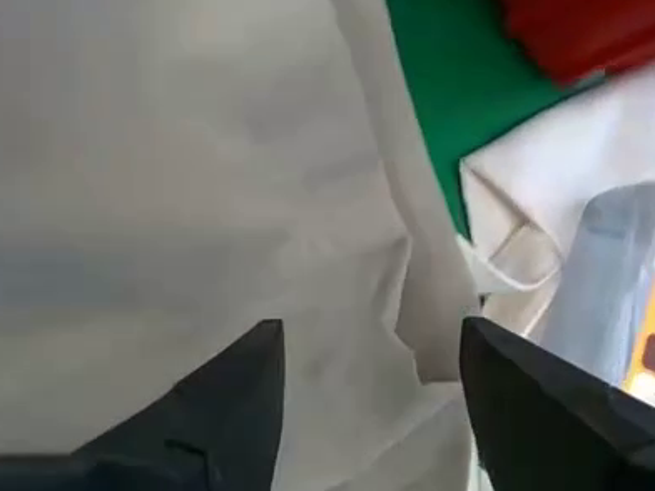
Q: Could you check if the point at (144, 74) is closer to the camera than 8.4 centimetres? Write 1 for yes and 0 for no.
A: 0
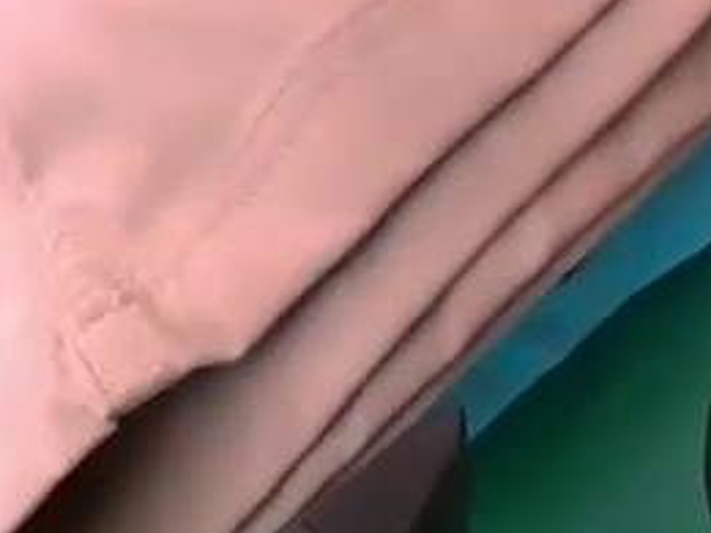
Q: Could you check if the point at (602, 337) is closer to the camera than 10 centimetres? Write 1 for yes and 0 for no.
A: 0
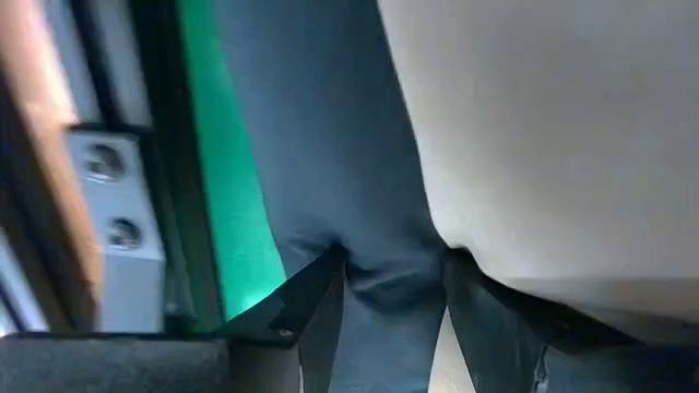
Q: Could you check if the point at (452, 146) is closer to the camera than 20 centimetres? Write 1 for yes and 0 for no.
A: 1
